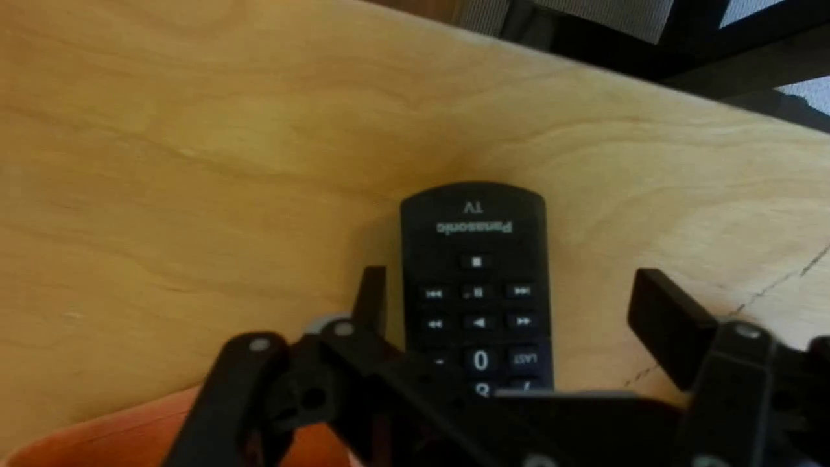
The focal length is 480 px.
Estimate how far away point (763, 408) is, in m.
0.084
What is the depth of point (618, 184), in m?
0.180
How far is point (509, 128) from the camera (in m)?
0.177
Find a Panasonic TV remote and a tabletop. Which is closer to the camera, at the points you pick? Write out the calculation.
Panasonic TV remote: at (479, 279), depth ≈ 15.6 cm
Tabletop: at (195, 195), depth ≈ 17.9 cm
Depths: 15.6 < 17.9
Closer to the camera: Panasonic TV remote
